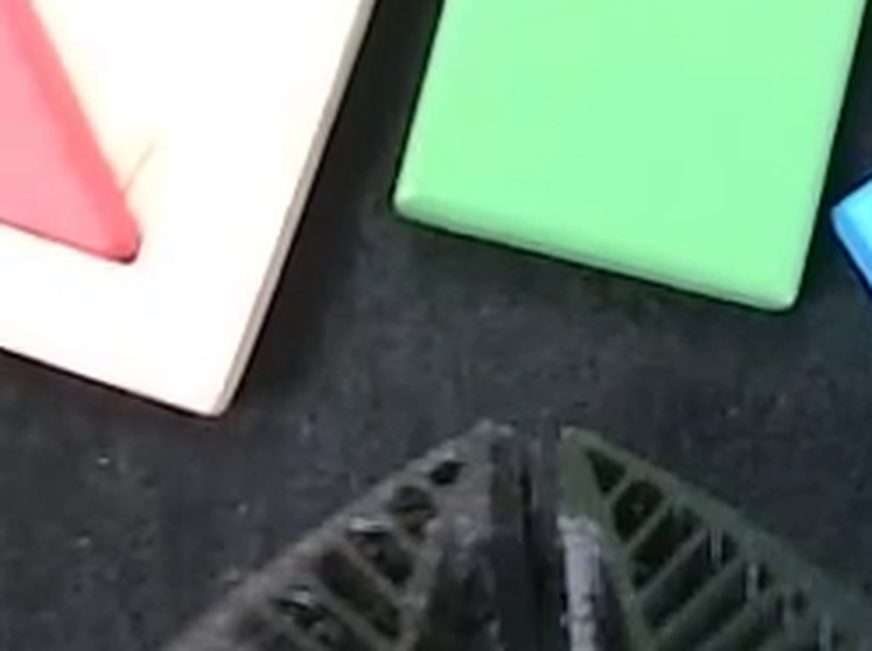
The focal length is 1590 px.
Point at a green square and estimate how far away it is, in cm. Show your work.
Position in the image: (653, 12)
Endpoints: (442, 11), (839, 114)
Size in the image = √((839 − 442)² + (114 − 11)²) = 410 px
Actual size ≈ 3.7 cm
Distance from the camera = focal length × actual size / size in the image = 1590 × 3.7 / 410 = 14.3 cm
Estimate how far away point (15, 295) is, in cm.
13.7
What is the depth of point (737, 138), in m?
0.14
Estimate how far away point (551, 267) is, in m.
0.15
